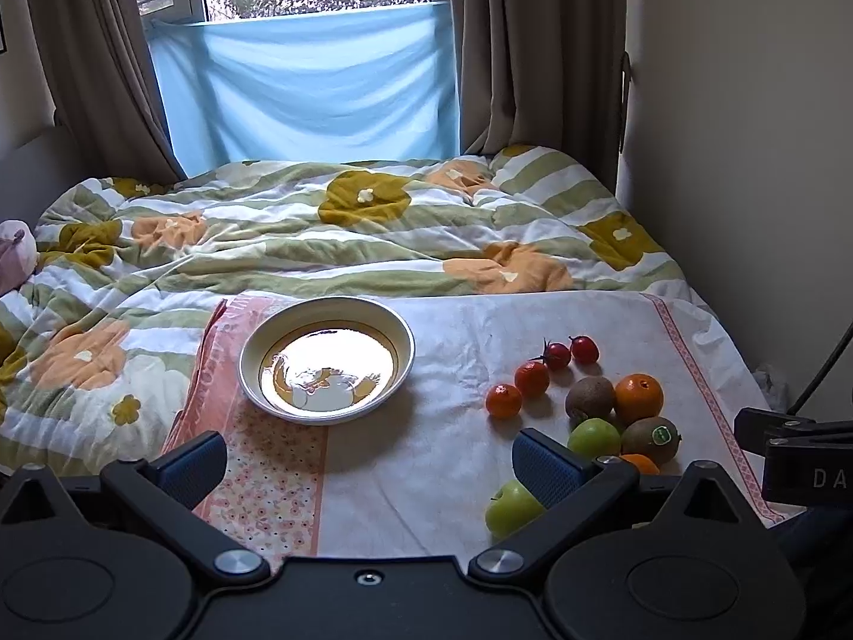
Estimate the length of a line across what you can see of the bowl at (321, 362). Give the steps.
Physical size ≈ 19.7 cm
Edges: (238, 360), (412, 360)
Apparent size = 412 - 238 = 174 px
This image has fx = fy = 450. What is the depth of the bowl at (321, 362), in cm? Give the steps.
Distance from the camera = focal length * physical size / apparent size = 450 * 19.7 / 174 = 50.9 cm
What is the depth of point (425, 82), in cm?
147.8
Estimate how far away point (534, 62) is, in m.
1.15
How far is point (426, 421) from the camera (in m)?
0.45
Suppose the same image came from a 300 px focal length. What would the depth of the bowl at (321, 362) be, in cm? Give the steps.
Distance from the camera = focal length * physical size / apparent size = 300 * 19.7 / 174 = 34.0 cm
